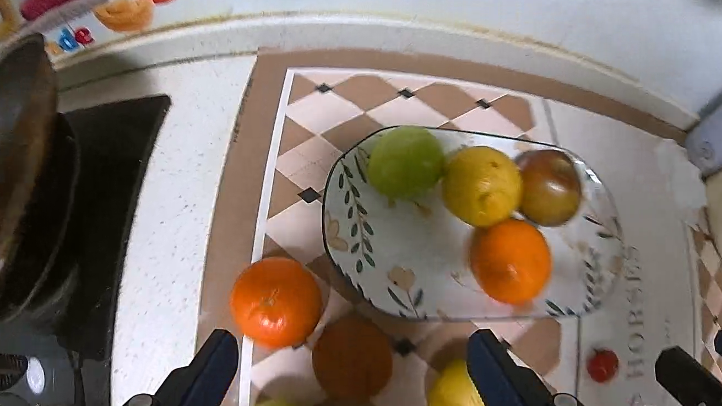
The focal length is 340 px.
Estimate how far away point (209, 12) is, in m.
0.280
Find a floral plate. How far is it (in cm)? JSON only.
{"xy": [365, 224], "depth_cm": 26.2}
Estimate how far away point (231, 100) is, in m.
0.308
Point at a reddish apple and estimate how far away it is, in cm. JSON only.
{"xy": [549, 194], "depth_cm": 22.1}
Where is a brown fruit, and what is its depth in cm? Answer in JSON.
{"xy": [352, 357], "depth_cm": 19.6}
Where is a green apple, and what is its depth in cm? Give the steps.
Position in the image: (405, 162)
Edges: (368, 156), (443, 172)
Apparent size = sqrt((443 - 368)^2 + (172 - 156)^2) = 77 px
True size ≈ 5.6 cm
Distance from the camera = focal length * true size / apparent size = 340 * 5.6 / 77 = 24.7 cm
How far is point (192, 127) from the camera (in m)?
0.299
